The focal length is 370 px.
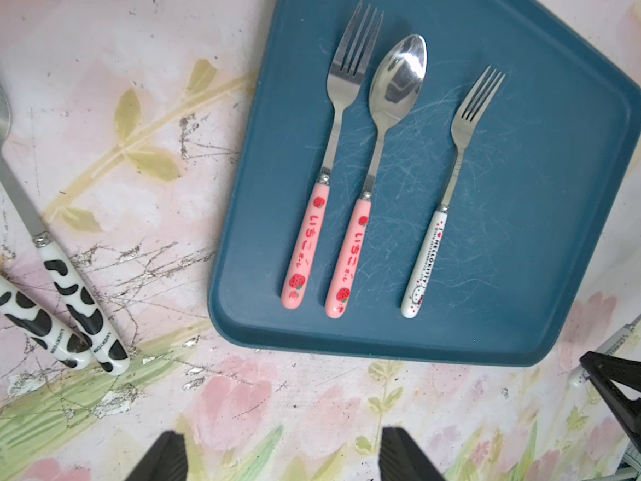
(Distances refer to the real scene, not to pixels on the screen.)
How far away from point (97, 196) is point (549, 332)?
44.1cm

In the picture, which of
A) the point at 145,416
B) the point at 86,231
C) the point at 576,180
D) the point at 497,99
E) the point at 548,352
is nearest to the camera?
the point at 86,231

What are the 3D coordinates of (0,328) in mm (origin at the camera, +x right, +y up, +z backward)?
(-174, -45, -183)

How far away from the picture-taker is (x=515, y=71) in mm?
302

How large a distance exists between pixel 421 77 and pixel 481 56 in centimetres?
7.2

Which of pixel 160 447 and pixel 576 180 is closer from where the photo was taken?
pixel 160 447

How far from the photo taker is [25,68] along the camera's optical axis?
163 mm

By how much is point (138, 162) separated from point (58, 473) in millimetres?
190

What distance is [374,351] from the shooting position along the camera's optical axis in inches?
11.97

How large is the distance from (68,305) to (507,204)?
0.34m

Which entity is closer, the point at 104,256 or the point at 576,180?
the point at 104,256

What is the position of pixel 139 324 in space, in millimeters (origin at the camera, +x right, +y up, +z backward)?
(-113, -49, -218)

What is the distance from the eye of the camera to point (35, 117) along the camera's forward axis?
169 mm

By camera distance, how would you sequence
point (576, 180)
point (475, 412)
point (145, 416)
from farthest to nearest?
point (475, 412) → point (576, 180) → point (145, 416)

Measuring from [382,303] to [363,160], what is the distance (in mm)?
109

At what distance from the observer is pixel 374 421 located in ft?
1.11

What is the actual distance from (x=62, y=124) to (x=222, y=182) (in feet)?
0.29

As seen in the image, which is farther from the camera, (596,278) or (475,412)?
(596,278)

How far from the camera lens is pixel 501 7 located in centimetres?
28.2

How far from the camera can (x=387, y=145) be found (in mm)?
264

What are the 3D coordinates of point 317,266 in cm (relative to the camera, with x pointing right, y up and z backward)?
(-0.3, -1.7, -26.2)

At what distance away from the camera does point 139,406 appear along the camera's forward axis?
0.23 metres

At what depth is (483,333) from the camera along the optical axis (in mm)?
368
